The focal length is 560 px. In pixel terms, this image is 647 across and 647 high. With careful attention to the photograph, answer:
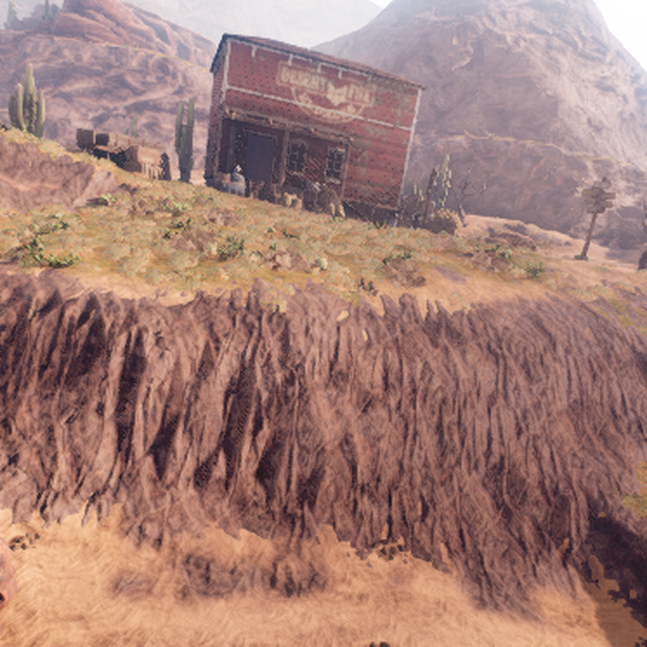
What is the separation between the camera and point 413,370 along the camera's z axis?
1431 centimetres

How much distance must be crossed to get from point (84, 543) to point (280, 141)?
22638 mm

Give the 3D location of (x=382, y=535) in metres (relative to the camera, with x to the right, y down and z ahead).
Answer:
(1.35, 4.84, 12.22)

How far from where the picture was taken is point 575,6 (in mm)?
68600

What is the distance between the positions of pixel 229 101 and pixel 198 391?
19314 mm

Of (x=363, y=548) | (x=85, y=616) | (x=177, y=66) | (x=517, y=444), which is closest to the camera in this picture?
(x=85, y=616)

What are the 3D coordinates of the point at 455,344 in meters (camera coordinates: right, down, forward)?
(3.60, 0.62, 15.06)

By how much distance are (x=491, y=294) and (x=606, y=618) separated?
379 inches

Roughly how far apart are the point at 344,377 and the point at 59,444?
6.73 metres

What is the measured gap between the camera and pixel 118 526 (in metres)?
11.5

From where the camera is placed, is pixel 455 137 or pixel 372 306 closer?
pixel 372 306

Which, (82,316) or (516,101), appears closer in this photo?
(82,316)

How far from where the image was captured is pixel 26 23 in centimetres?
6629

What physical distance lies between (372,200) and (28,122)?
18.6 metres

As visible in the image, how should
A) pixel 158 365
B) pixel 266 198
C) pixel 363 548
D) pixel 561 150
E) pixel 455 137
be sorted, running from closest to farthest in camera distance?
pixel 363 548 < pixel 158 365 < pixel 266 198 < pixel 561 150 < pixel 455 137

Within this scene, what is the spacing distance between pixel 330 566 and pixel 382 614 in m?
1.56

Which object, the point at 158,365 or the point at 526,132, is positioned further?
the point at 526,132

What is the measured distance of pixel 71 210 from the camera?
19.5 m

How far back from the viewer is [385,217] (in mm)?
30826

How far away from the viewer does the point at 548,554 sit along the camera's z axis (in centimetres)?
1246

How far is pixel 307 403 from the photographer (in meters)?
13.4

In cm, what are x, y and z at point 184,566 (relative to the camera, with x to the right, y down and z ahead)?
(-278, 490, 1082)

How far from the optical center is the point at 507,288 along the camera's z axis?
18.1 m
